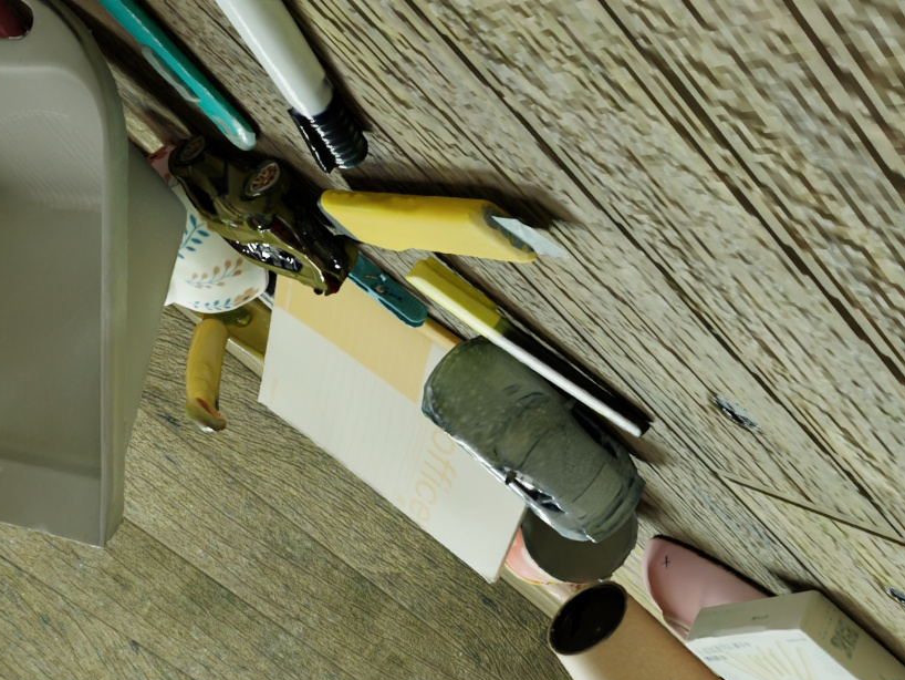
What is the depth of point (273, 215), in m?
0.524
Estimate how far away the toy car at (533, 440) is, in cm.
50.0
